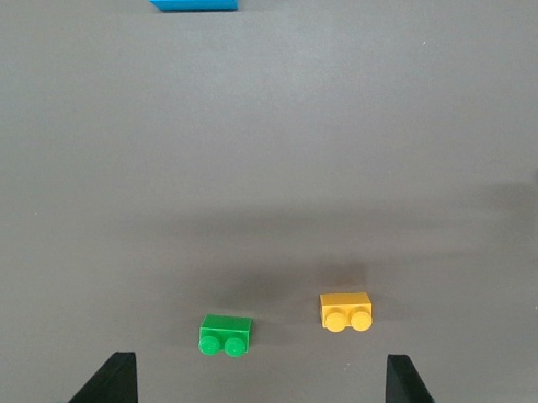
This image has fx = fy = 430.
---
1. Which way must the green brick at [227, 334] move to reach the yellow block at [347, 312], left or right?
right
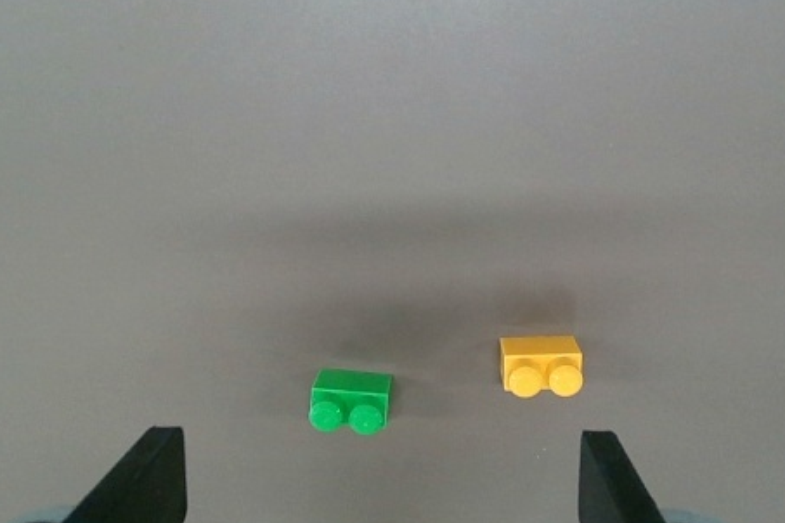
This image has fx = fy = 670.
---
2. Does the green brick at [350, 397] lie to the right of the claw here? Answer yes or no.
no
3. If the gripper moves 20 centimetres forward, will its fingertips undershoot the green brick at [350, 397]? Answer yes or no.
yes
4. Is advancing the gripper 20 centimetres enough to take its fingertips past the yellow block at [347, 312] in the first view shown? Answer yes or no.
no
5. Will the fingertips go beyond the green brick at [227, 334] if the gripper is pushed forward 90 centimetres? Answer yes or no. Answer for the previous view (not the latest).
yes
